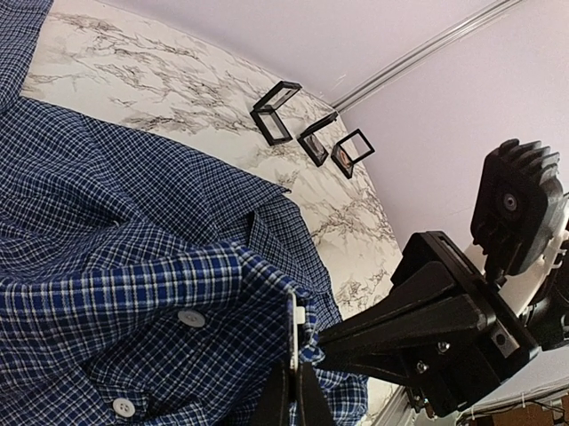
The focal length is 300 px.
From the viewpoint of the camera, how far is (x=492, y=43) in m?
0.612

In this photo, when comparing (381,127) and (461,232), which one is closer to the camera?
(461,232)

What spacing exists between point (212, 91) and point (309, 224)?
0.851 feet

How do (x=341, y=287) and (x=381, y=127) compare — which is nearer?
(x=341, y=287)

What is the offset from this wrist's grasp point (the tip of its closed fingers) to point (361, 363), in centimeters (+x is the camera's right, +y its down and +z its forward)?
(3.3, 1.6, 3.7)

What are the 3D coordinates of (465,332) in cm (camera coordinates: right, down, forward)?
(7.8, 5.1, 11.2)

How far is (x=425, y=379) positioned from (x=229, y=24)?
61.4 cm

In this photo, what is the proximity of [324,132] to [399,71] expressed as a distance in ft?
1.110

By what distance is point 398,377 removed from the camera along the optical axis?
0.138m

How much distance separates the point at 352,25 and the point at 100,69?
557mm

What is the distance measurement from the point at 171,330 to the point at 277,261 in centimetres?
23.1

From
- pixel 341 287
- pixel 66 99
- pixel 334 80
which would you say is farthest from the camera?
pixel 334 80

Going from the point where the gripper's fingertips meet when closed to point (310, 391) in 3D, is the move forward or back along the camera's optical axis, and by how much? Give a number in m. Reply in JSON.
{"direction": "back", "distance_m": 0.021}

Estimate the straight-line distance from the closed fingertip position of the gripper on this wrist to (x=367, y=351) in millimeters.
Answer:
42

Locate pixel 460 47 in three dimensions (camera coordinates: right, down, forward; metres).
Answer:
(0.487, -0.492, 0.671)

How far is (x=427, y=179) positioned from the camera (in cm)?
75.6

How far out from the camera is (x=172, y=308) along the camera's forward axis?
3.93 inches

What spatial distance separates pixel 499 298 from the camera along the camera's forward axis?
127mm

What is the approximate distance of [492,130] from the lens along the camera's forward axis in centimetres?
64.0

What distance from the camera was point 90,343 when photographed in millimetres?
89

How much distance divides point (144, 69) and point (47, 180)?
23.6cm

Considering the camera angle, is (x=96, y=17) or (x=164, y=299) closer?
(x=164, y=299)

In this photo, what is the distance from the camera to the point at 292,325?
0.091 meters

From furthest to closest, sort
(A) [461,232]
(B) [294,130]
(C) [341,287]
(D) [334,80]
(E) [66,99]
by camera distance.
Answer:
(D) [334,80]
(A) [461,232]
(B) [294,130]
(C) [341,287]
(E) [66,99]

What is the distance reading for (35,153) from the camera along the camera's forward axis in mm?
177

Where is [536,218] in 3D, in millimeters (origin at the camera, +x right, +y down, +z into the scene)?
(93, 0, 88)

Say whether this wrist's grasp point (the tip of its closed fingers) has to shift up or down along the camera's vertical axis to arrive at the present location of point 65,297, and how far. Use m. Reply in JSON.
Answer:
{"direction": "up", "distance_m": 0.026}
